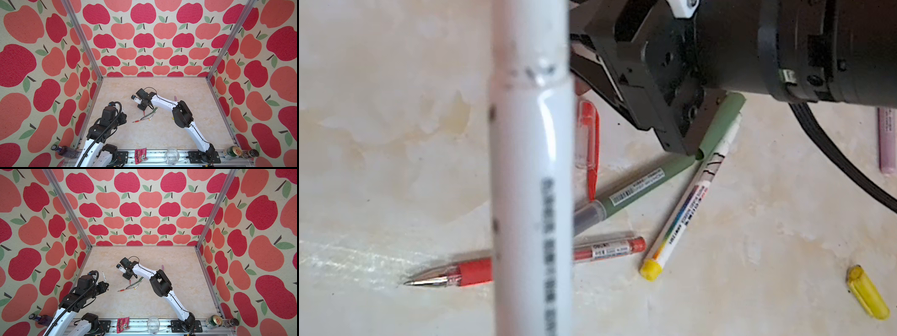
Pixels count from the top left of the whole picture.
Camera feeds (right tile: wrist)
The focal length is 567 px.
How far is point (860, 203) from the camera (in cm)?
43.7
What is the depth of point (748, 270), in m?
0.368
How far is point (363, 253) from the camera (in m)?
0.255
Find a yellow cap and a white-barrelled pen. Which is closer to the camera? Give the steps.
Yellow cap: pixel (867, 291), depth ≈ 40.8 cm
White-barrelled pen: pixel (527, 156), depth ≈ 6.7 cm
Compare the depths: 6.7 < 40.8
Closer: white-barrelled pen
